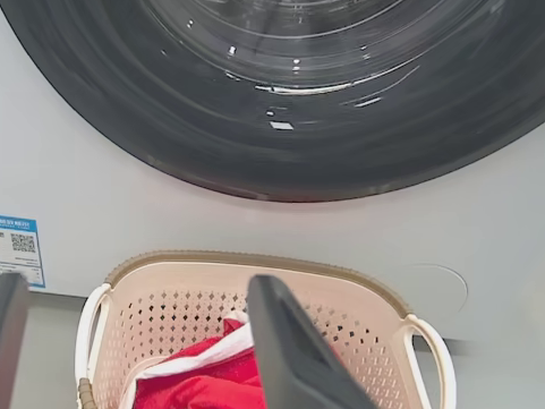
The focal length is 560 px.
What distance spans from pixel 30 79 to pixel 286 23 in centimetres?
22.3

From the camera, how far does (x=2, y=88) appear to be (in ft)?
1.523

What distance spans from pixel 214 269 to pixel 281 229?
0.077 m

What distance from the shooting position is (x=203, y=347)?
1.748 ft

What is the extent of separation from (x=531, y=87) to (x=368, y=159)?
0.397ft

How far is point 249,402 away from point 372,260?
20.3 centimetres

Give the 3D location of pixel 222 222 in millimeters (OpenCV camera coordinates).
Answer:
(-49, 19, 559)

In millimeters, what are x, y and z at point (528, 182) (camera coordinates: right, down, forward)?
(218, -17, 538)

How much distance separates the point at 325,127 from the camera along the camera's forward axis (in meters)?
0.474

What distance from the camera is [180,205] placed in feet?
1.785

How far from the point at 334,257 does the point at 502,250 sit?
15.5 cm

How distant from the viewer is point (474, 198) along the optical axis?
54.7cm

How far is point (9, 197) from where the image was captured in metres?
0.538

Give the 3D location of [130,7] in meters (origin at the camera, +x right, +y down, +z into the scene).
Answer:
(-0.111, -0.157, 0.436)

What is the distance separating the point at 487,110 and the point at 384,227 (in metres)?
0.150

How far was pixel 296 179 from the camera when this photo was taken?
0.483m

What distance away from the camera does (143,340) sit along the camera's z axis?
550mm

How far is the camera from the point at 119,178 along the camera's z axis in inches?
20.67
